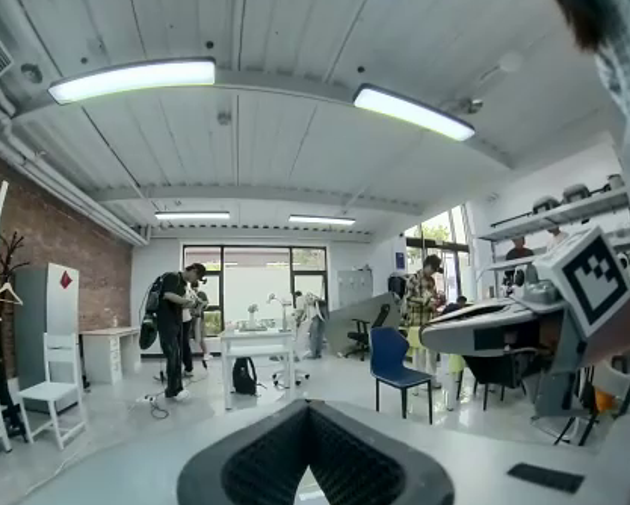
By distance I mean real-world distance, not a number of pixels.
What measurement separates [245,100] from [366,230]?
440.5cm

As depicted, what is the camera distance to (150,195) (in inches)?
117.64

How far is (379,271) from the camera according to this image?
232.14 inches

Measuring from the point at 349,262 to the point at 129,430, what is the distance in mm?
5222

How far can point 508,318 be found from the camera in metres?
0.15

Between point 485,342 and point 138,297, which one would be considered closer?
point 485,342

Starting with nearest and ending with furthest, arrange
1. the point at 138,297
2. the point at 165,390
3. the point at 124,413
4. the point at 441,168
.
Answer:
the point at 124,413, the point at 165,390, the point at 441,168, the point at 138,297

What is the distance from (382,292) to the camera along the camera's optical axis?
18.933 ft

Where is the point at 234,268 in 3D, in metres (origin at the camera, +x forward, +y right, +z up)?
(4.985, -1.802, -0.327)

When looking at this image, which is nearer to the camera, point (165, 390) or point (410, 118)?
point (410, 118)

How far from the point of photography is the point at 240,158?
110.08 inches

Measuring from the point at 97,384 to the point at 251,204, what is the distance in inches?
150.76

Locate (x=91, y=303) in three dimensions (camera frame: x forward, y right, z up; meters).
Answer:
(2.699, -3.591, -0.655)

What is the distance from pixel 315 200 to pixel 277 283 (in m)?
2.27

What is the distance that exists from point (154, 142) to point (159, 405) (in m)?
2.95

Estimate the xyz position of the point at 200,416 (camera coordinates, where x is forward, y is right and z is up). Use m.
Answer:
(1.698, -1.118, -1.551)

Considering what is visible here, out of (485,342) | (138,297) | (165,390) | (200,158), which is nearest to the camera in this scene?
(485,342)

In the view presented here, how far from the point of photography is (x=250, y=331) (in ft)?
7.90

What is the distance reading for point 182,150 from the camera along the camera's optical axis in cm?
245.9

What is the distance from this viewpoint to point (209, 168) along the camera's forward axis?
9.549 feet

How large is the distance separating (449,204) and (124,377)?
6408mm

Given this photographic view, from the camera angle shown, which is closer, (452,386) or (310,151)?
(452,386)

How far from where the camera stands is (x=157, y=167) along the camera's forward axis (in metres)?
2.66
